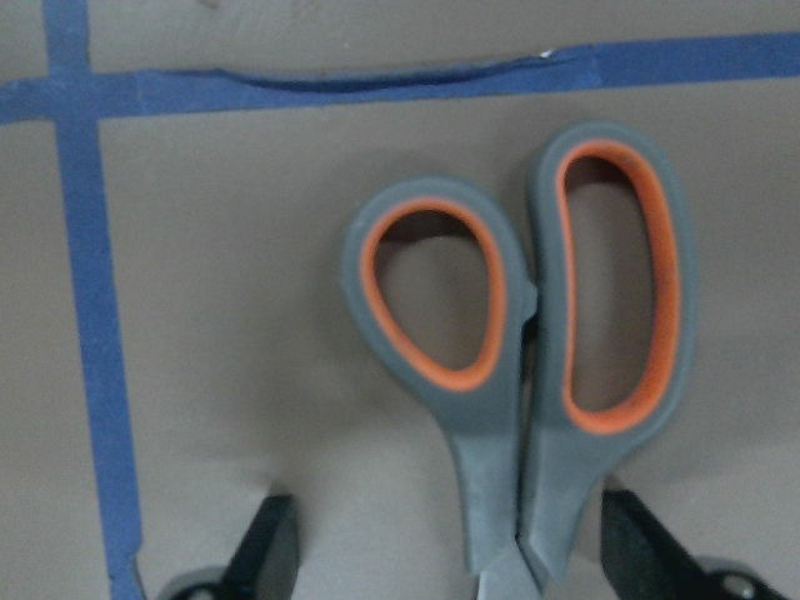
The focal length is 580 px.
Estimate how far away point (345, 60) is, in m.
0.131
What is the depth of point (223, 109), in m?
0.132
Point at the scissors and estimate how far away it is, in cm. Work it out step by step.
Location: (529, 474)
Edges: (429, 407), (694, 289)
Apparent size = √((694 - 429)² + (407 - 289)²) = 290 px
Physical size ≈ 6.8 cm
Distance from the camera = focal length × physical size / apparent size = 580 × 6.8 / 290 = 13.6 cm
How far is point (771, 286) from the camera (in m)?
0.137
